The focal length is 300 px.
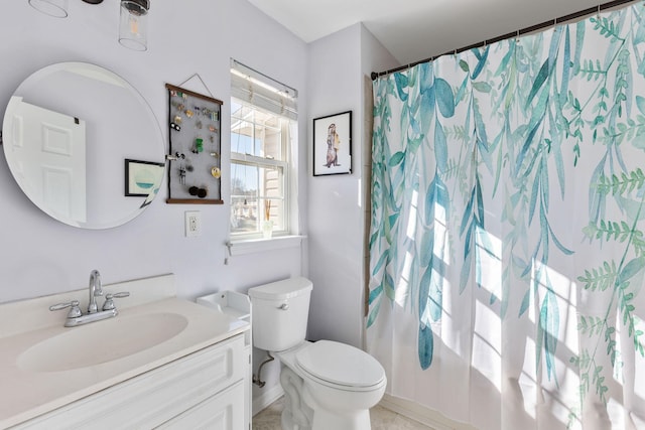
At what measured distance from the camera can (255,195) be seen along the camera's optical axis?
194cm

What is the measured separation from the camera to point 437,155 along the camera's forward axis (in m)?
1.74

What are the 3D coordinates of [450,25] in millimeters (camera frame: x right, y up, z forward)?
(857, 1264, 1989)

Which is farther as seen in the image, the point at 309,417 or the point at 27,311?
the point at 309,417

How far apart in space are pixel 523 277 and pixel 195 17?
2.10 m

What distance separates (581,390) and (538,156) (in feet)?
3.61

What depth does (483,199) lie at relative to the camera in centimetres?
160

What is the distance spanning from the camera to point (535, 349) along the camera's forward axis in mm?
1462

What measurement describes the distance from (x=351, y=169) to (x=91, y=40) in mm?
1411

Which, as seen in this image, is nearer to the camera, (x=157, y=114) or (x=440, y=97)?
(x=157, y=114)

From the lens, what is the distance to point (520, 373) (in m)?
1.51

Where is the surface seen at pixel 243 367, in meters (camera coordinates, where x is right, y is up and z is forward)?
(-0.29, -0.56, 1.09)

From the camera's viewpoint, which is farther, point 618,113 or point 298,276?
point 298,276

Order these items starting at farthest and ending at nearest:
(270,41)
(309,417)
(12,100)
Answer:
(270,41)
(309,417)
(12,100)

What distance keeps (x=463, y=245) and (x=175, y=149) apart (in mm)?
1578

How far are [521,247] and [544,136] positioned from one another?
21.9 inches

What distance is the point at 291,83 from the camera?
2053 mm

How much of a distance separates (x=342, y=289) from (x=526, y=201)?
46.7 inches

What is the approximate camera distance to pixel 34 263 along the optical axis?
1.03 metres

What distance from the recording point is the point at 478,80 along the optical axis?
1.63m

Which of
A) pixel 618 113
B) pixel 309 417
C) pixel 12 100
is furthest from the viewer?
pixel 309 417

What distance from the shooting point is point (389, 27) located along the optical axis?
6.58 ft

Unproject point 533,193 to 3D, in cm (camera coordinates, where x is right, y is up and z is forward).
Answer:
(105, 11, 148)
